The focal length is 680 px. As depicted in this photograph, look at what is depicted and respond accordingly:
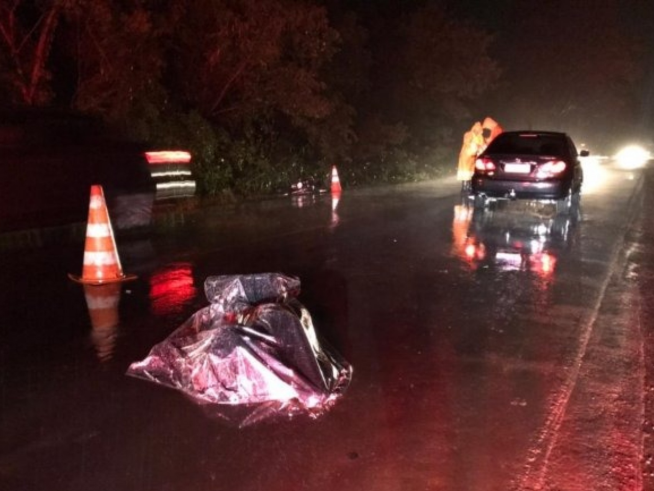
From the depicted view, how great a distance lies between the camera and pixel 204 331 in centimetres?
458

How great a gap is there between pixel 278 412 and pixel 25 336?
255cm

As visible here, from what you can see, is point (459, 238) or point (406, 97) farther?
point (406, 97)

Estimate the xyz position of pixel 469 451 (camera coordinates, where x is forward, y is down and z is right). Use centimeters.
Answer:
(361, 109, 76)

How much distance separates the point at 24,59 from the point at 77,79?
1.43 m

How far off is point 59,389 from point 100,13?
27.0ft

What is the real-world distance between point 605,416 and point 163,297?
162 inches

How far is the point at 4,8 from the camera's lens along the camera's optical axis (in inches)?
429

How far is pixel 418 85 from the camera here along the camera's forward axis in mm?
26200

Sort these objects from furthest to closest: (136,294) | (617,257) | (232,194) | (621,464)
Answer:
(232,194) > (617,257) > (136,294) > (621,464)

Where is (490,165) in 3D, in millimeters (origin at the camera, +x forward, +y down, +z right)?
(11842, -1386, 2832)

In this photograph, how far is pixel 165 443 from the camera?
3679 mm

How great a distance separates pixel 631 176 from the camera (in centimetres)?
2589

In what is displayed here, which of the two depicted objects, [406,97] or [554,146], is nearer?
[554,146]

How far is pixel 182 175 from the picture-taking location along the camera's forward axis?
11.1 meters

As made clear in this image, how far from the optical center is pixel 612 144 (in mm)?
61229

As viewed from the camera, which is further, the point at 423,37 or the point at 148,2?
the point at 423,37

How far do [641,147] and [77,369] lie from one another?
6747 centimetres

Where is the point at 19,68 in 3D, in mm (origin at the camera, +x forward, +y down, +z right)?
(11406, -2977, -5170)

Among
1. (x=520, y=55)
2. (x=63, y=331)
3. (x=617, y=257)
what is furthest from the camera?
(x=520, y=55)

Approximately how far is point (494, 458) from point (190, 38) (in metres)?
13.1

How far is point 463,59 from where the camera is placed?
2660 centimetres

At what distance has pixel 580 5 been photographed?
40.9 metres
